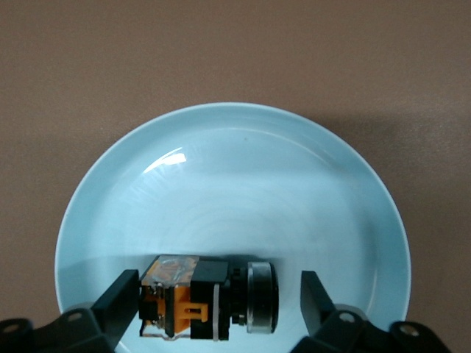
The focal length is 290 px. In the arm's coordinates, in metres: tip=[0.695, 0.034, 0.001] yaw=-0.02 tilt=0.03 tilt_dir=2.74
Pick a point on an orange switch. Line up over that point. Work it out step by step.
Orange switch: at (209, 298)
Spot straight below the gripper: (219, 287)
Error right in the image ≈ -0.001 m
Error up in the image ≈ 0.009 m (as if seen from straight overhead; perspective puts the point's pixel below the landing spot)
Image right, in the arm's axes = (cos(yaw), sin(yaw)) = (cos(-0.02), sin(-0.02)) = (1.000, -0.020)
Image up, in the arm's axes = (-sin(yaw), cos(yaw)) = (0.020, 1.000)
Move = error right · image right + error up · image up = -0.001 · (1.000, -0.020) + 0.009 · (0.020, 1.000) = (-0.001, 0.009) m
Target = tip + move = (0.695, 0.034) + (-0.001, 0.009) = (0.694, 0.043) m
Distance to move = √((-0.001)² + 0.009²) = 0.009 m
Lined up to begin with (within 0.02 m)? 0.009 < 0.02, so yes
